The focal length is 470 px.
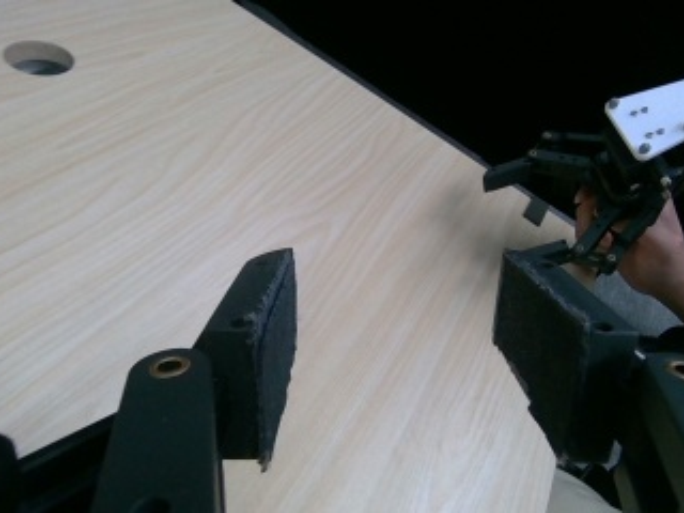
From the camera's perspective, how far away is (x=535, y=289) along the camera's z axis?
85 millimetres

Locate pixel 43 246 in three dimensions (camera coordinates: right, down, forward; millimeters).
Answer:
(-186, -6, 293)

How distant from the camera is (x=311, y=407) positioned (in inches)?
11.25

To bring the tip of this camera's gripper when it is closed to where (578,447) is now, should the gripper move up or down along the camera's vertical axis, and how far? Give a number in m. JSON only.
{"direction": "down", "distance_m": 0.023}

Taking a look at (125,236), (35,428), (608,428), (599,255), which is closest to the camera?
(608,428)

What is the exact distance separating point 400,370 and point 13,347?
0.230 metres

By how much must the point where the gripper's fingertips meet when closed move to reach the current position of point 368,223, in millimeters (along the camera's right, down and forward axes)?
(10, -36, 291)

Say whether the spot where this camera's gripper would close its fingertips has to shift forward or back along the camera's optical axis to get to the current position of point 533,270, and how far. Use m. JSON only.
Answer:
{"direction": "back", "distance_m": 0.025}

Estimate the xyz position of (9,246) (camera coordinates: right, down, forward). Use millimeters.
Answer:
(-202, -6, 286)

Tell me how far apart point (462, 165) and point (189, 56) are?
30.5 centimetres

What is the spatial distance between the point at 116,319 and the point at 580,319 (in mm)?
272

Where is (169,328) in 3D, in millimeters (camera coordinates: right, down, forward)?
(-105, 44, 288)

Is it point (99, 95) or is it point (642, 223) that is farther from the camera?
point (99, 95)

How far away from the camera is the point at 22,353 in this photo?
0.827 feet

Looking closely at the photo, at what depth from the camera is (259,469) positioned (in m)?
0.254

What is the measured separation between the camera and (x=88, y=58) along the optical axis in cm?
41.4

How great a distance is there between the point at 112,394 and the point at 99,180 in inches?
6.40

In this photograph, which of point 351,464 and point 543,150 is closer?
point 351,464

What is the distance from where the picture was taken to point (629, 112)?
1.063 ft

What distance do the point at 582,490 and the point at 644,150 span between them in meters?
0.297

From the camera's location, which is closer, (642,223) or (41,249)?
(41,249)

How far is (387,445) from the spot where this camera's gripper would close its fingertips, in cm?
20.5

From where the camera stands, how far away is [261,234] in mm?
359

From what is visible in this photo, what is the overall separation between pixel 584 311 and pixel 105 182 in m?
0.343

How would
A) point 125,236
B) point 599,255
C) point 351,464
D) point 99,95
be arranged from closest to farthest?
1. point 351,464
2. point 125,236
3. point 599,255
4. point 99,95

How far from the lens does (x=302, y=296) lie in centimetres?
33.4

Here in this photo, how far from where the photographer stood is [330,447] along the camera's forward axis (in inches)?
10.80
